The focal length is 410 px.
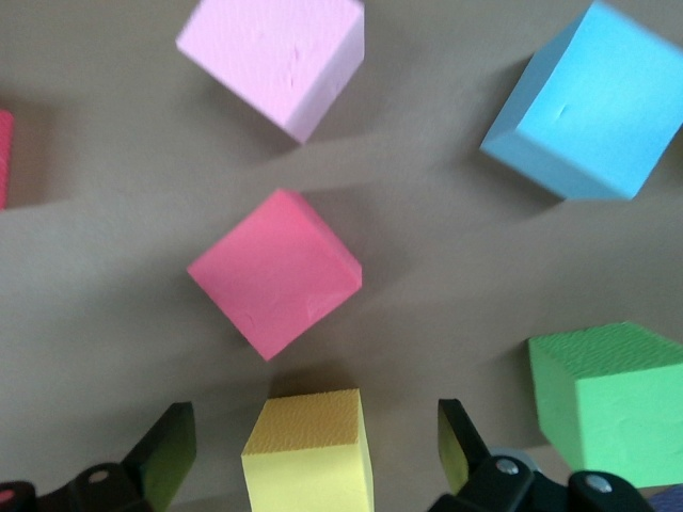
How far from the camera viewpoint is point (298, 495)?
0.681 feet

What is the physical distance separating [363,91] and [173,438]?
0.20 m

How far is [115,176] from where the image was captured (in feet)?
0.81

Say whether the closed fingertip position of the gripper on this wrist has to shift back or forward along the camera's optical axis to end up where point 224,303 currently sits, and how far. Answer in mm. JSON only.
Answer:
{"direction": "forward", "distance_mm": 33}

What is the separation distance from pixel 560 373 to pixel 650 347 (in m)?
0.05

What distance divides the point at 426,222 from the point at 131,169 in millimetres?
179

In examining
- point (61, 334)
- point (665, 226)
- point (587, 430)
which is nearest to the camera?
point (587, 430)

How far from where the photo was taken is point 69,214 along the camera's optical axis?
0.25 metres

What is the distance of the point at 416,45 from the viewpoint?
23.1 cm

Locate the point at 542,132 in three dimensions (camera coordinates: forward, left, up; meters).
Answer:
(0.180, -0.087, 0.055)

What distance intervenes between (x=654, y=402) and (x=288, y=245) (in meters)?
0.19

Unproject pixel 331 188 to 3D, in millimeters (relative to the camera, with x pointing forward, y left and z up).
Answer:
(244, 7, 41)

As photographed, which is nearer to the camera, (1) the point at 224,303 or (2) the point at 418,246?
(1) the point at 224,303

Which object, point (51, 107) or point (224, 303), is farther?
point (51, 107)

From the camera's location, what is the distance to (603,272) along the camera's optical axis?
0.798ft

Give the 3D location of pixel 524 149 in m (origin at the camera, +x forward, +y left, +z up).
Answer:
(0.198, -0.087, 0.052)

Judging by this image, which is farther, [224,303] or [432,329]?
[432,329]

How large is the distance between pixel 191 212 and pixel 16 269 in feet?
0.40

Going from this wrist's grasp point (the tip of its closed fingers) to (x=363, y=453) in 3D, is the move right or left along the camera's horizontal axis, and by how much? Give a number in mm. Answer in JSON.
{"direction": "right", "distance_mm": 21}

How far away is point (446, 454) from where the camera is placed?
0.448 feet

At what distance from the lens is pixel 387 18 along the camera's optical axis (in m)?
0.23

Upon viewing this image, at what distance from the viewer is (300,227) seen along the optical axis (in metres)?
0.19

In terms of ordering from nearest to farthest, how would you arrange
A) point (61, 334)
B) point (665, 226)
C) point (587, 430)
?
point (587, 430) < point (665, 226) < point (61, 334)

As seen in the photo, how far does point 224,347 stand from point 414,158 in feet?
0.54

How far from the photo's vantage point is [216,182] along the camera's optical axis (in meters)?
0.25

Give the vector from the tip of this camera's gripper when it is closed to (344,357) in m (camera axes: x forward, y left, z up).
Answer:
(0.095, -0.011, -0.003)

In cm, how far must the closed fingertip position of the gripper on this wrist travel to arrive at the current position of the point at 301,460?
6.0
